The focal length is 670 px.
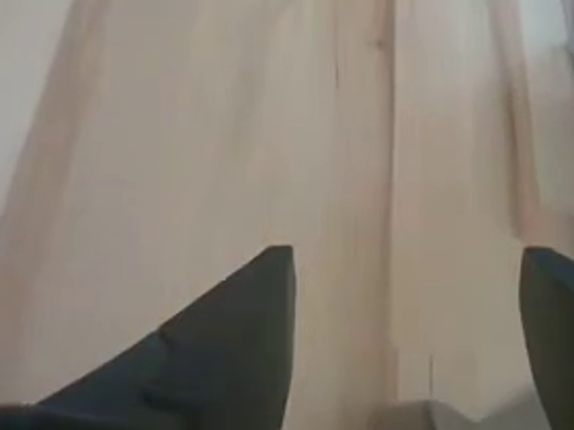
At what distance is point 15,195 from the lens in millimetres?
202

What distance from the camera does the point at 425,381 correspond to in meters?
0.254

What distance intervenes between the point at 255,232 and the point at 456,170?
11.3 cm

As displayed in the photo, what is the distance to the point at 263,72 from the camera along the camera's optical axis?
26.4 centimetres

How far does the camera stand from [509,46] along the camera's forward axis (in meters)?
0.359

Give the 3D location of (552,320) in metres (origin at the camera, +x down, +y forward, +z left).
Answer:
(0.015, 0.090, -0.037)

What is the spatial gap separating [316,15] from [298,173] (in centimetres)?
8.0

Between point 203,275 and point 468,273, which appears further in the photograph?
point 468,273

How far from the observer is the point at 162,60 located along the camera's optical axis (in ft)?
0.794

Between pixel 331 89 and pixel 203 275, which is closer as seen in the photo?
pixel 203 275

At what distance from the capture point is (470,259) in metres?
0.288

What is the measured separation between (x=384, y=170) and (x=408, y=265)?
41 millimetres

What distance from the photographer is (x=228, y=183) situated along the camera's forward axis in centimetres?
23.9

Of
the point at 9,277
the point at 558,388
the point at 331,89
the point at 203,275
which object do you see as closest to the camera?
the point at 558,388

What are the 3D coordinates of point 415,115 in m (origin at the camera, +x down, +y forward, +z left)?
(-0.046, 0.301, -0.060)

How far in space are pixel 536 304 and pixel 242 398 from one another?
47 millimetres

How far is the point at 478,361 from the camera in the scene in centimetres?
27.2

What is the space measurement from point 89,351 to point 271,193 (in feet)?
0.275

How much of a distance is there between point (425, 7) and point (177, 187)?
0.586 ft

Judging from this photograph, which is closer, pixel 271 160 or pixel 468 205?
pixel 271 160

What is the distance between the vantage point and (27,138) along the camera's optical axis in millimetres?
209

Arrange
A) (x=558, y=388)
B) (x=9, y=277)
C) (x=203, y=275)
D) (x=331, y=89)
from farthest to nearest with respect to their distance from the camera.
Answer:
(x=331, y=89)
(x=203, y=275)
(x=9, y=277)
(x=558, y=388)

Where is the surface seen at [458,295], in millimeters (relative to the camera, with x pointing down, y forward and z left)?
(34, 277, -72)
